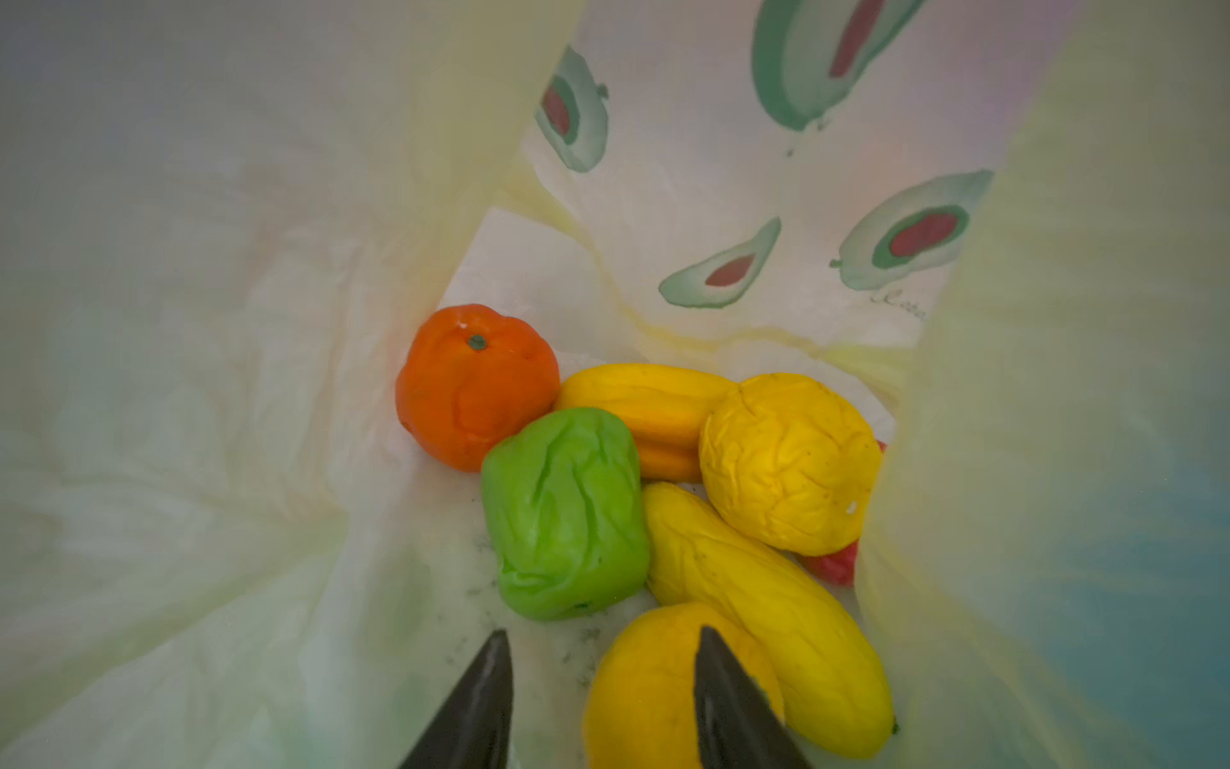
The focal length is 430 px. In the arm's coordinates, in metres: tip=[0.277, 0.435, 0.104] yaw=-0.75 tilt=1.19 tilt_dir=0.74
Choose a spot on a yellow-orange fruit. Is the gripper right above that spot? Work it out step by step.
Yellow-orange fruit: at (639, 693)
Where the gripper would land: (548, 720)
Offset right in the image ~ 0.019 m
Offset up in the image ~ -0.001 m
Image right, in the arm's axes = (cos(yaw), sin(yaw)) = (cos(-0.75), sin(-0.75)) = (0.732, -0.682)
Image up, in the arm's axes = (-sin(yaw), cos(yaw)) = (0.682, 0.732)
Move = offset right * image right + offset up * image up = 0.019 * (0.732, -0.682) + (-0.001) * (0.682, 0.732) = (0.013, -0.014) m
New position = tip + move = (0.277, 0.435) + (0.013, -0.014) = (0.290, 0.421) m
Length of the move = sqrt(0.013**2 + (-0.014)**2) = 0.019 m
Lined up (within 0.02 m)? 0.019 < 0.02, so yes
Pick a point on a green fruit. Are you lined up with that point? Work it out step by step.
Green fruit: at (565, 513)
Where the gripper would land: (548, 720)
Offset right in the image ~ -0.004 m
Offset up in the image ~ 0.050 m
Image right, in the arm's axes = (cos(yaw), sin(yaw)) = (cos(-0.75), sin(-0.75)) = (0.732, -0.682)
Image up, in the arm's axes = (-sin(yaw), cos(yaw)) = (0.682, 0.732)
Move = offset right * image right + offset up * image up = -0.004 * (0.732, -0.682) + 0.050 * (0.682, 0.732) = (0.031, 0.039) m
New position = tip + move = (0.277, 0.435) + (0.031, 0.039) = (0.308, 0.474) m
Length of the move = sqrt(0.031**2 + 0.039**2) = 0.050 m
Lined up (within 0.02 m)? 0.050 >= 0.02, so no
